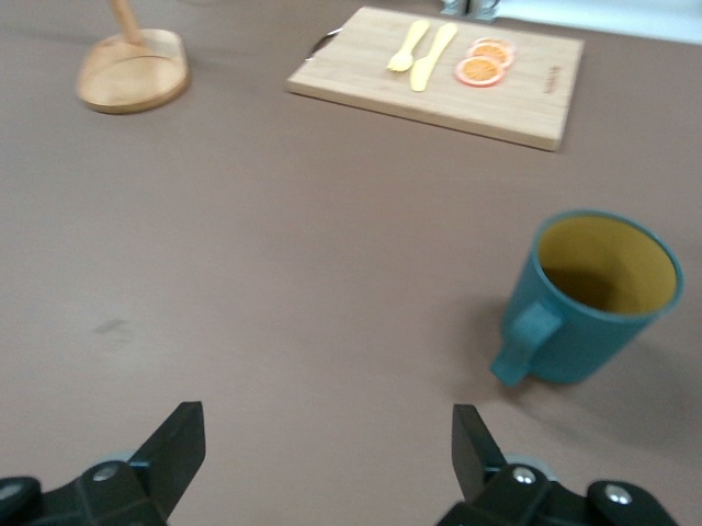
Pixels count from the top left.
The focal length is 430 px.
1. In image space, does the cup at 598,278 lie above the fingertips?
Yes.
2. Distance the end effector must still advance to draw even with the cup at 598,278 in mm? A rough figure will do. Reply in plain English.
141 millimeters.
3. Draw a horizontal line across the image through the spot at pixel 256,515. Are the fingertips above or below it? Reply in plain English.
In the image, the fingertips are above the spot at pixel 256,515.
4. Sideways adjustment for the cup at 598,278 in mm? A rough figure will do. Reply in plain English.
About 184 millimeters to the right, I think.
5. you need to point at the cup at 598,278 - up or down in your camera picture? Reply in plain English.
Head up to aim at the cup at 598,278.
